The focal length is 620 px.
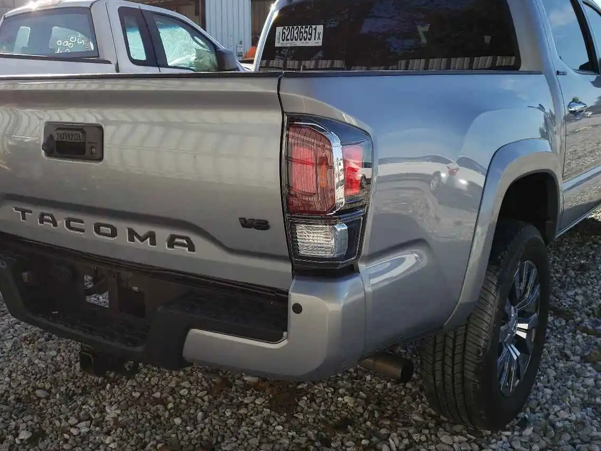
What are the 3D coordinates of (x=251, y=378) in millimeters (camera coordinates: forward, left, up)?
(3106, 245, -759)

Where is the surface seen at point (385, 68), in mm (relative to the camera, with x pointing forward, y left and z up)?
(3345, -464, 854)

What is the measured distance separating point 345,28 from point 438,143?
1653 millimetres

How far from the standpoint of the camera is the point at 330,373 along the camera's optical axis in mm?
1846

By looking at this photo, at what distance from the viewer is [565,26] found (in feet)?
11.6

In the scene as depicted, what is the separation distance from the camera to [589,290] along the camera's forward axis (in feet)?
14.2

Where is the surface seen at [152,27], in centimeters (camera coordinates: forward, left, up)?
(575, 138, 185)

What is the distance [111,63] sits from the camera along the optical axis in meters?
5.30

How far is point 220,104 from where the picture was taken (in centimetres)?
185

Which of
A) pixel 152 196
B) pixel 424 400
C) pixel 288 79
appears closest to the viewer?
pixel 288 79

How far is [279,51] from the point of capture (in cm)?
384

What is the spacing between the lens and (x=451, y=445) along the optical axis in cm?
259

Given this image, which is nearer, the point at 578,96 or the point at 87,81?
the point at 87,81

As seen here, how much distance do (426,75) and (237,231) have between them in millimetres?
838

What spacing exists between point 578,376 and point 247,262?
2.12 m

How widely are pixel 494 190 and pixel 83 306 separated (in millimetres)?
1631

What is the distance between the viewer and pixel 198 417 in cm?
279

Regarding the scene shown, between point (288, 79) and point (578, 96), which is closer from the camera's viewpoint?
point (288, 79)

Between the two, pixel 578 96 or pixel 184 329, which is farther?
pixel 578 96

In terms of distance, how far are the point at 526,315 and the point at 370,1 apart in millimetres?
1847

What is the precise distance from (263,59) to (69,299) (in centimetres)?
209

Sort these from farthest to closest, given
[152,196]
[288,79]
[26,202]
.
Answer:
[26,202] > [152,196] > [288,79]

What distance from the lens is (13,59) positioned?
448cm
